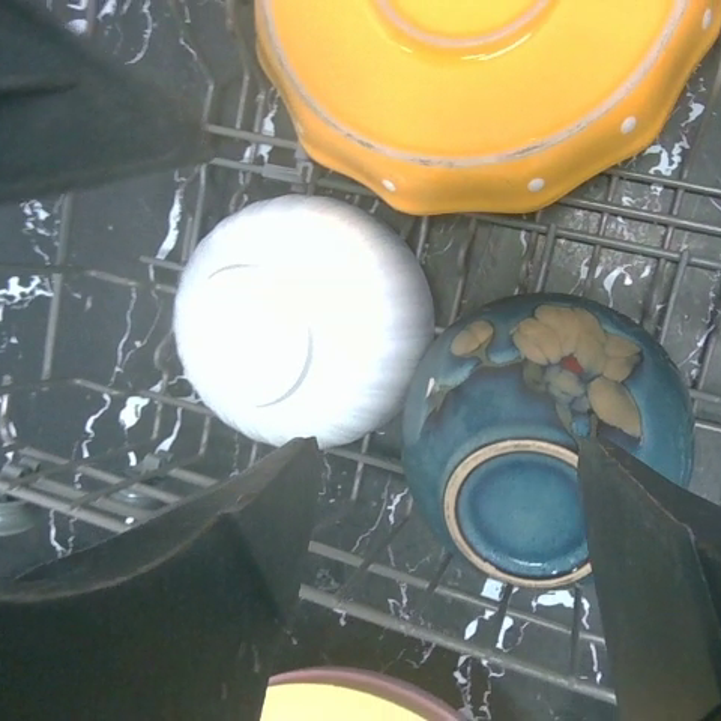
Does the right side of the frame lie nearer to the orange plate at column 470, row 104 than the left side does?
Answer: yes
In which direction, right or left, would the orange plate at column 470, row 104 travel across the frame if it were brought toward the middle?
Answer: left
